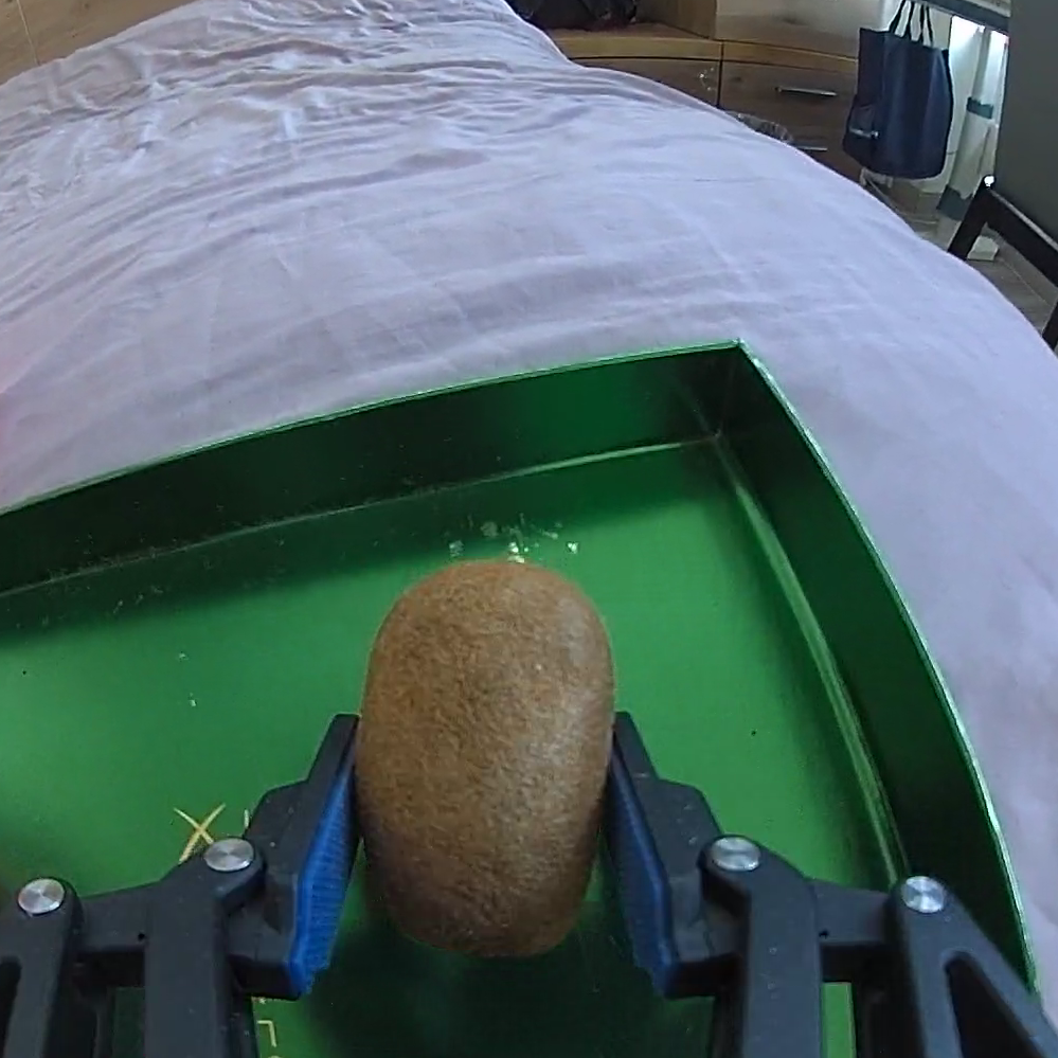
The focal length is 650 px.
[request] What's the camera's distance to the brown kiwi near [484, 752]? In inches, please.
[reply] 3.6 inches
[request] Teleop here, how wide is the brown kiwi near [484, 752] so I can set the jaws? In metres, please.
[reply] 0.040 metres
